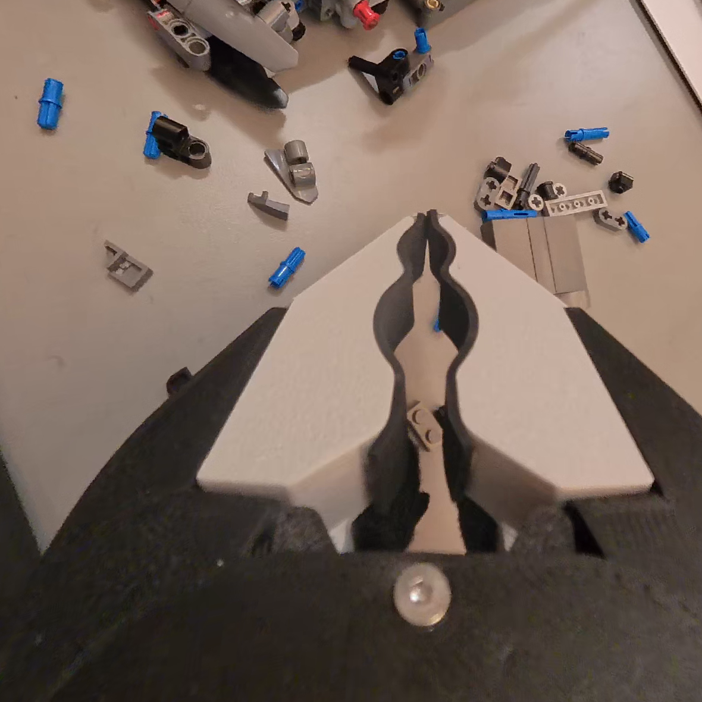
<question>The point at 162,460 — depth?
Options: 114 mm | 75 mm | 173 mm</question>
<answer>75 mm</answer>
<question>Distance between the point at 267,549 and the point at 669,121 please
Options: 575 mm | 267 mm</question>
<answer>267 mm</answer>
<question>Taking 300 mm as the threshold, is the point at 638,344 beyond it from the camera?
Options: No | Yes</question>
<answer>No</answer>
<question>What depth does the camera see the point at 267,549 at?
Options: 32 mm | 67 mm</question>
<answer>67 mm</answer>
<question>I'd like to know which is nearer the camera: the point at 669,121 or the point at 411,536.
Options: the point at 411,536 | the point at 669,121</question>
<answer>the point at 411,536</answer>
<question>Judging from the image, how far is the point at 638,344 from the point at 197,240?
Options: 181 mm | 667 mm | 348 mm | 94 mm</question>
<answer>181 mm</answer>
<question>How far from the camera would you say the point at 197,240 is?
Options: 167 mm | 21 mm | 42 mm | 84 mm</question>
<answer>167 mm</answer>
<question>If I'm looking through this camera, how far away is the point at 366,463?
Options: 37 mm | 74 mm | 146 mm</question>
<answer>74 mm</answer>
